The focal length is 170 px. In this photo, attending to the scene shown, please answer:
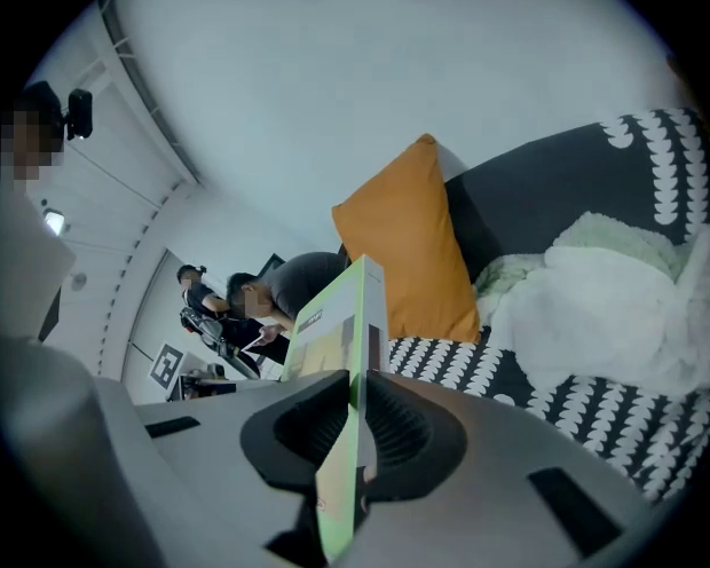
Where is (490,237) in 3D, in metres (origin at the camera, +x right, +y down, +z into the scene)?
(0.326, -0.115, 0.346)

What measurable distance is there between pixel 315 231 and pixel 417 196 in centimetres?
116.7

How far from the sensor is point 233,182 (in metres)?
1.42

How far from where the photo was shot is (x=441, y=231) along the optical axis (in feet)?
1.04

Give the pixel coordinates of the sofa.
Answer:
[560, 392]

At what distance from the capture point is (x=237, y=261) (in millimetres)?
2144

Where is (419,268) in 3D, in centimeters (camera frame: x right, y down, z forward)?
(14.2, -3.4, 36.6)

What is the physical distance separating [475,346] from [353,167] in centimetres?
68.3

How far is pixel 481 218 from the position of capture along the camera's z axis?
340 millimetres

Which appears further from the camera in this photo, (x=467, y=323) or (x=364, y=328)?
(x=467, y=323)

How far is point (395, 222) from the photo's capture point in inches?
15.61

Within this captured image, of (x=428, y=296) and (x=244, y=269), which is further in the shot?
(x=244, y=269)

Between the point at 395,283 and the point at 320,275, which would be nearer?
the point at 395,283

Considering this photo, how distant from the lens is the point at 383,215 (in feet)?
1.40

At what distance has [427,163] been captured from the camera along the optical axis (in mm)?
326

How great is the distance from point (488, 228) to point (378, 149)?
0.38 meters

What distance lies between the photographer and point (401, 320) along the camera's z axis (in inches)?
18.03

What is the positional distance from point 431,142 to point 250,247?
248.4 centimetres
